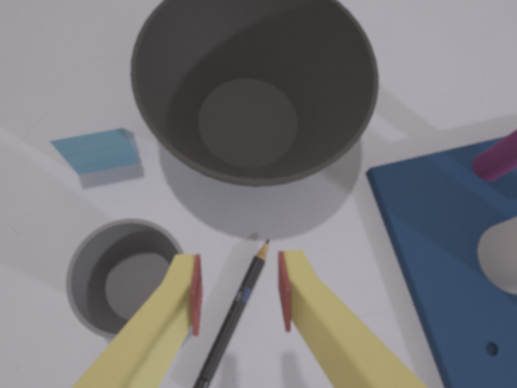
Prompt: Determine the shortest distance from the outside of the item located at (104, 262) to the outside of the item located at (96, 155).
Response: 5 cm.

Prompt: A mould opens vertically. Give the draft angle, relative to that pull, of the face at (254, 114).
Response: 90°.

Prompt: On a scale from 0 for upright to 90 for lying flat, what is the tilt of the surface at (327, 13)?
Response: 14°.

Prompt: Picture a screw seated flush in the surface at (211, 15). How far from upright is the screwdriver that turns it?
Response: 67°.

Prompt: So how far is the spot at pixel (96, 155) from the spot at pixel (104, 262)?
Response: 7 cm.

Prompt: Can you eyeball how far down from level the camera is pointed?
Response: 72°.

